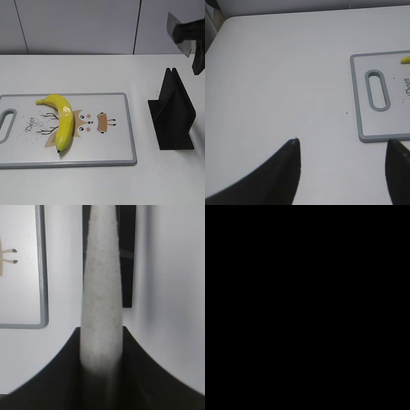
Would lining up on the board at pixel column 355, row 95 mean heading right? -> Yes
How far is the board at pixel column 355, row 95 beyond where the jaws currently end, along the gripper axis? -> 305 millimetres forward.
